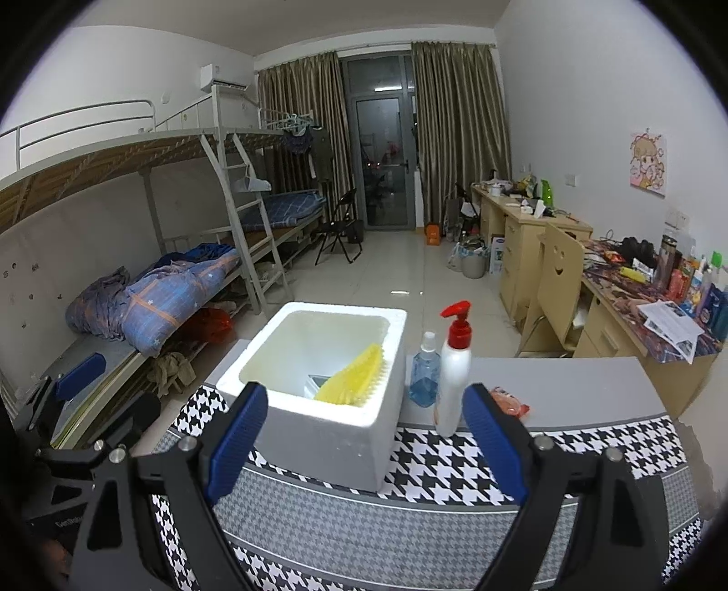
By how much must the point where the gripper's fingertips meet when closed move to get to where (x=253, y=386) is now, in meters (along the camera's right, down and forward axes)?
(-0.046, -0.005, -0.025)

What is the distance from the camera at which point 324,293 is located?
2.377 m

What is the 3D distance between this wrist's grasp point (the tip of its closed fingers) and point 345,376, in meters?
0.108

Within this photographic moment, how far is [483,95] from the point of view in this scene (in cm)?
247.1

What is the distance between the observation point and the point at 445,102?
264.0 centimetres

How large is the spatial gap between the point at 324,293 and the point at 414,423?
2.061 m

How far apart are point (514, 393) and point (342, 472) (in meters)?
0.301

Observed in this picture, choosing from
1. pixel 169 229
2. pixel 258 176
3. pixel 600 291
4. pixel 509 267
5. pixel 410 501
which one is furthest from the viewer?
pixel 258 176

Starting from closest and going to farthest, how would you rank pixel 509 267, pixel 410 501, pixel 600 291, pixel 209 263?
1. pixel 410 501
2. pixel 600 291
3. pixel 209 263
4. pixel 509 267

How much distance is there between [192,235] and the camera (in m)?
1.942

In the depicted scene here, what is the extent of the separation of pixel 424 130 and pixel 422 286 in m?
2.129

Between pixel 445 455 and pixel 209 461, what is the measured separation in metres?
0.338

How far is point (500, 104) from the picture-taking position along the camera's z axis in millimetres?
2464

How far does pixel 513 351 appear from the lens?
1.539 metres

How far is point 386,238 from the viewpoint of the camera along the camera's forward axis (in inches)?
140.80

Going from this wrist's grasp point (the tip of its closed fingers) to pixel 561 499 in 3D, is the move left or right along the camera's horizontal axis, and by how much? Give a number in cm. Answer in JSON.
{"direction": "right", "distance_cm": 5.1}

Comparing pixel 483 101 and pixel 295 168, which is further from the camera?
pixel 295 168

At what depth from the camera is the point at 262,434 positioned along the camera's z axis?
0.275 metres

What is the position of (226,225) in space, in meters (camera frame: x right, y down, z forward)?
(-1.620, -0.996, 2.900)

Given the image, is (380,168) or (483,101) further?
(380,168)

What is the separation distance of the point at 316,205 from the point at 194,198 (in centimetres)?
151.9

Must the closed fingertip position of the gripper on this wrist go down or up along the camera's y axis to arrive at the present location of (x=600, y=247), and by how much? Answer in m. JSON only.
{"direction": "up", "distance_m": 0.336}

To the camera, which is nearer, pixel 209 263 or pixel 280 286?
pixel 209 263

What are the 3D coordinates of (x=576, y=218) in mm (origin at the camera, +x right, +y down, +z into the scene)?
(1516, -650, 1488)

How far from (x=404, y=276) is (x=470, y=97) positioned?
2.516 metres

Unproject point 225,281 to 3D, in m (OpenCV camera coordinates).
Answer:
(-0.937, -0.193, 1.714)

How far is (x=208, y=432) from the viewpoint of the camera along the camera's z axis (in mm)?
76
